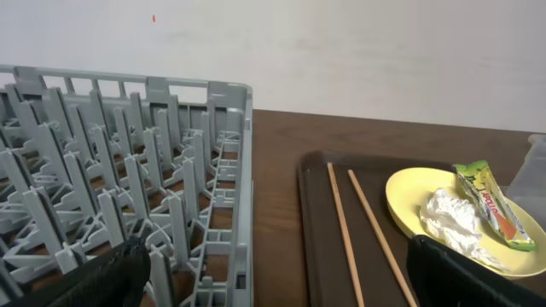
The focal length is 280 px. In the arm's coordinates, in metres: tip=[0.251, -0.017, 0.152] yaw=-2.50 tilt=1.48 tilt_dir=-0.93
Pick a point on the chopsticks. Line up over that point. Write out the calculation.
Chopsticks: at (375, 226)
Spot straight below the gripper: below the image
Offset right in the image ≈ 0.140 m
Offset up in the image ≈ 0.176 m
Image right, in the arm's axes = (cos(yaw), sin(yaw)) = (cos(-2.50), sin(-2.50)) = (-0.801, -0.598)
Image up, in the arm's axes = (-sin(yaw), cos(yaw)) = (0.598, -0.801)
Move = offset right · image right + offset up · image up = 0.140 · (-0.801, -0.598) + 0.176 · (0.598, -0.801) = (-0.007, -0.225) m
Target = tip + move = (0.251, -0.017) + (-0.007, -0.225) = (0.244, -0.242) m
Length of the move = √((-0.007)² + (-0.225)²) = 0.225 m
Already lined up (within 0.02 m)? 0.225 ≥ 0.02, so no
